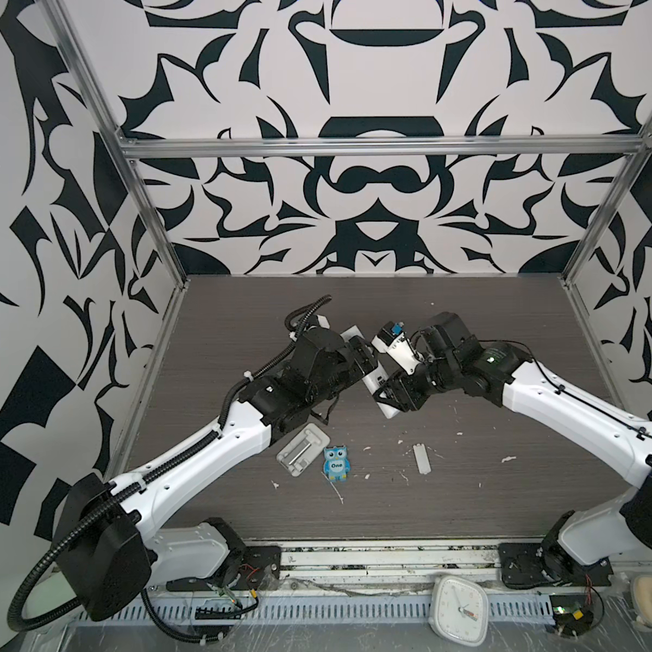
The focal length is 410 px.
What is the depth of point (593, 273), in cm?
117.5
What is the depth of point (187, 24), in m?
0.782
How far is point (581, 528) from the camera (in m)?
0.600
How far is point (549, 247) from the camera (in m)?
1.200
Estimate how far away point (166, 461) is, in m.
0.457
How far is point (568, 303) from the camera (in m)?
1.203
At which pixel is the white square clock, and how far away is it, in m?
(459, 610), 0.682 m
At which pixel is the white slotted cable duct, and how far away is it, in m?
(381, 609), 0.715 m
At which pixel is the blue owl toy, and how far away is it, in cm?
(337, 464), 85.7 cm
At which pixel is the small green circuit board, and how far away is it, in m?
(573, 614), 0.711 m
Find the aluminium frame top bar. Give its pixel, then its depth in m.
(126, 146), 0.936 m
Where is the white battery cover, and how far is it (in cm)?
(302, 450), 87.7 cm
